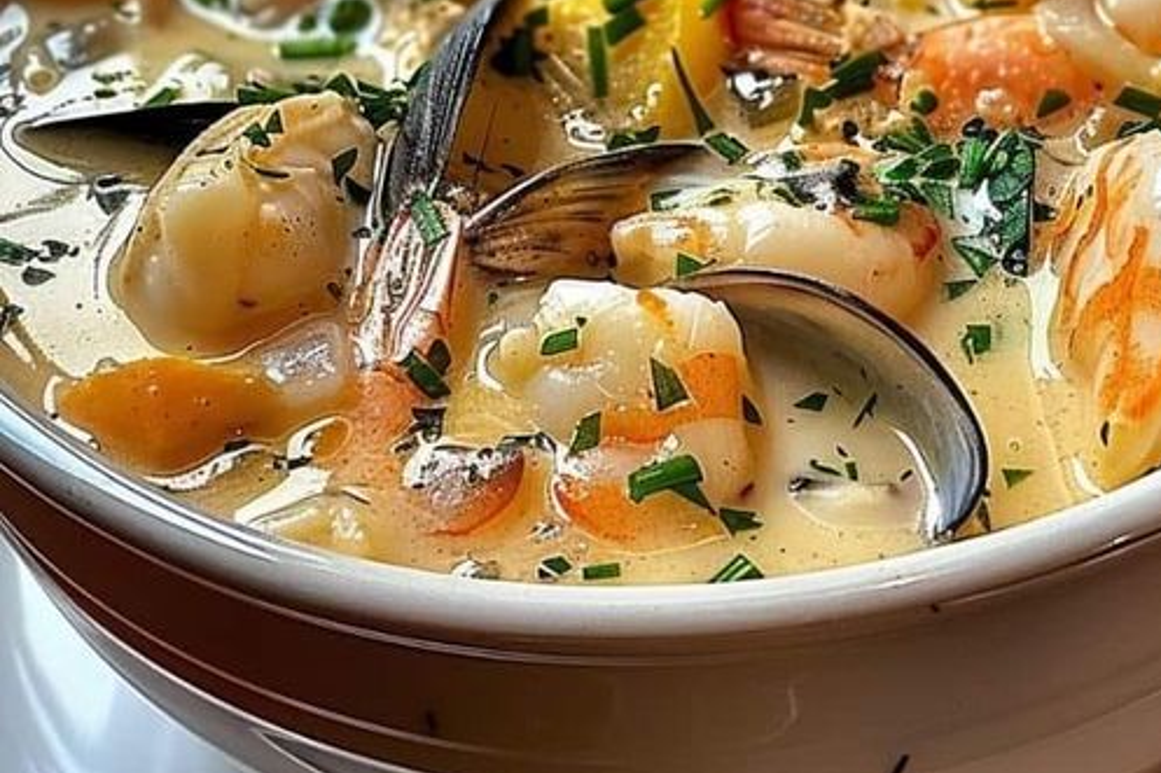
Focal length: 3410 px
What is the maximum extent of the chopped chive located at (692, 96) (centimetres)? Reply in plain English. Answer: close to 1.2 centimeters
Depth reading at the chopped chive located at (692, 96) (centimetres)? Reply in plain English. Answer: 45.6 centimeters from the camera.
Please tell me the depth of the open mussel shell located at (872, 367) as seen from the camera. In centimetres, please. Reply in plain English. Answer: About 40.5 centimeters.
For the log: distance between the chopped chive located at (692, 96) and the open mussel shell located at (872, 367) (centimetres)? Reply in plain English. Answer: approx 6.5 centimeters
